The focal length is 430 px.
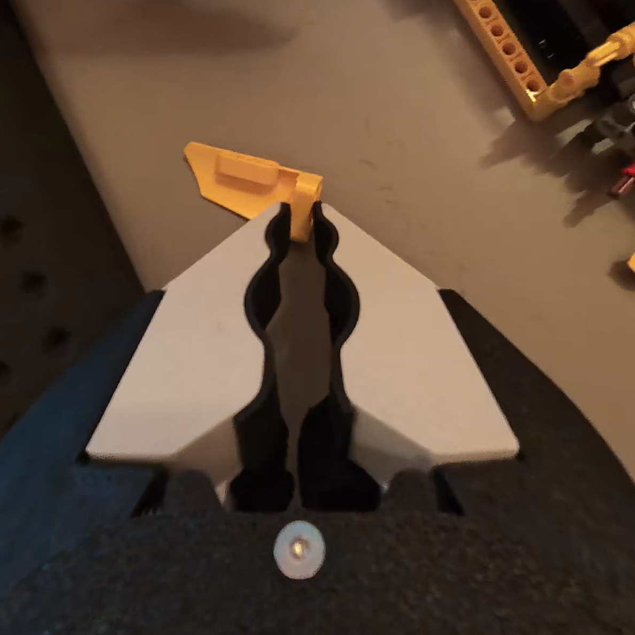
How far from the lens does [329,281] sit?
10.6cm

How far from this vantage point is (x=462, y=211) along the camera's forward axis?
0.156m

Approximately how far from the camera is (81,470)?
0.065m

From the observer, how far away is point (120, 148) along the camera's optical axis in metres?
0.161

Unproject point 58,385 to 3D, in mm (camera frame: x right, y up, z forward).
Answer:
(-44, -11, 76)

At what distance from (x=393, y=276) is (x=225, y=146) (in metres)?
0.099

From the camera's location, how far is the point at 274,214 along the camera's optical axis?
120 millimetres

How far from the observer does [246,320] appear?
88 millimetres

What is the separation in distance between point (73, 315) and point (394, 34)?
0.157 m

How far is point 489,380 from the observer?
7.8 centimetres

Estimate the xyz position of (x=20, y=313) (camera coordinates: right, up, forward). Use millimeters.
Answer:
(-102, 3, 148)

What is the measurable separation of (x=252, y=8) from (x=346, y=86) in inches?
1.97

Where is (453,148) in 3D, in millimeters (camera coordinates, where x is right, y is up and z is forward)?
(51, 65, 154)

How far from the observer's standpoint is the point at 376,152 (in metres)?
0.156

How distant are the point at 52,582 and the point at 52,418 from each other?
2.7 cm

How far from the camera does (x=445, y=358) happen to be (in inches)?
3.21
